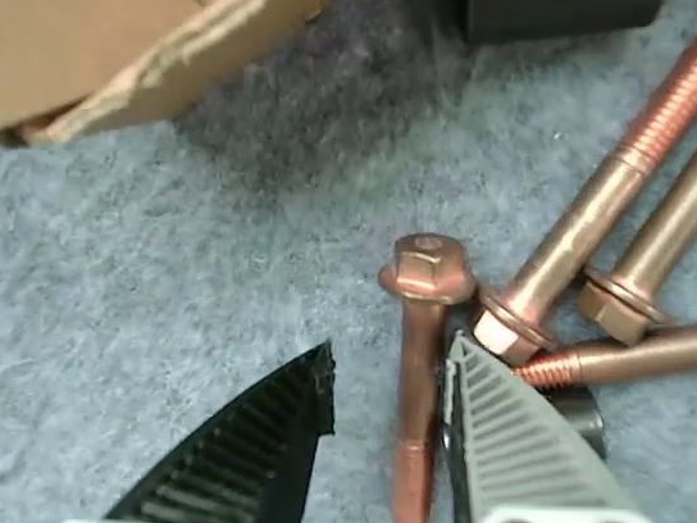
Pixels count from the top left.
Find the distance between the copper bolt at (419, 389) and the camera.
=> approx. 12.9 cm
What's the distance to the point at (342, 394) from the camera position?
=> approx. 14.0 cm
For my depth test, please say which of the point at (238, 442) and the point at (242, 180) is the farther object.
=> the point at (242, 180)
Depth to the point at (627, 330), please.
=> approx. 11.2 cm
